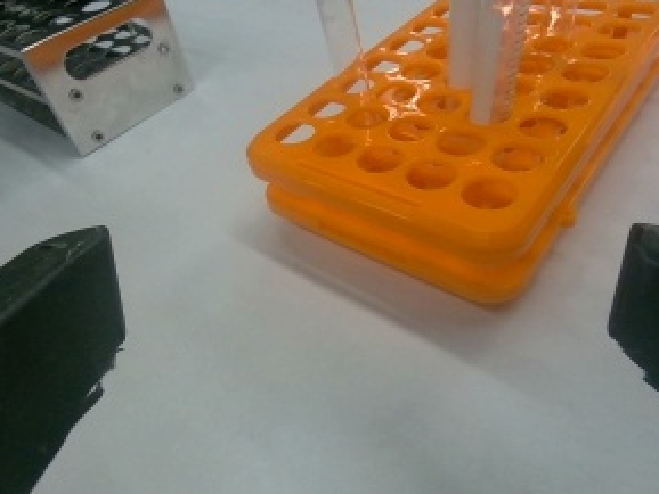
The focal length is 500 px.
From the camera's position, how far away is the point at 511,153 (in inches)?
7.27

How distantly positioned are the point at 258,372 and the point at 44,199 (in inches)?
7.92

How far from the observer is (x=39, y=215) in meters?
0.291

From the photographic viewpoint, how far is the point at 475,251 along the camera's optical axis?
0.161 m

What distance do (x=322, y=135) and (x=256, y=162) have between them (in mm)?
30

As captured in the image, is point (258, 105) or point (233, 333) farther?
point (258, 105)

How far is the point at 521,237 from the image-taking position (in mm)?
157

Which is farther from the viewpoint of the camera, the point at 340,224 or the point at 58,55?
the point at 58,55

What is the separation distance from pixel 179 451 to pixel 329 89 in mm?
168

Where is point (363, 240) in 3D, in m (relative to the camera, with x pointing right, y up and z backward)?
(0.014, 0.003, -0.202)

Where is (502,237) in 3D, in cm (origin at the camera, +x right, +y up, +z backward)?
(5.5, 0.3, -15.6)

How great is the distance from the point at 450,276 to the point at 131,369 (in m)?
0.131

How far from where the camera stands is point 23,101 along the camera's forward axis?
0.348m

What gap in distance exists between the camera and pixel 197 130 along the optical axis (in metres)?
0.332

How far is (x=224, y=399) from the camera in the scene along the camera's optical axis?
18.3 cm

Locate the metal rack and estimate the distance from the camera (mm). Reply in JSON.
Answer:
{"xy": [62, 51], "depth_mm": 299}

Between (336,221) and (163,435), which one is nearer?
(163,435)

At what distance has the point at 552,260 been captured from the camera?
20.6 cm
